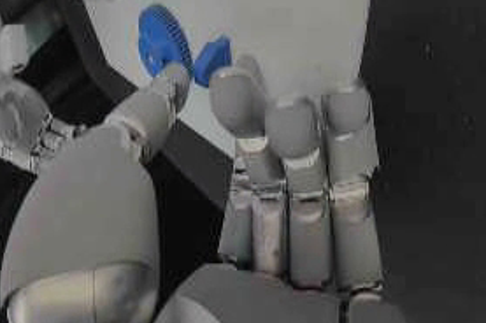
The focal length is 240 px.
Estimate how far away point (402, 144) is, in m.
0.090
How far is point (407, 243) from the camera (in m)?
0.112
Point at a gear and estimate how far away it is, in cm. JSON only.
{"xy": [160, 37], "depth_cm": 16.9}
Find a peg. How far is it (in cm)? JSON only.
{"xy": [211, 55], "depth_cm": 13.3}
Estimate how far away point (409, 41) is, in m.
0.069
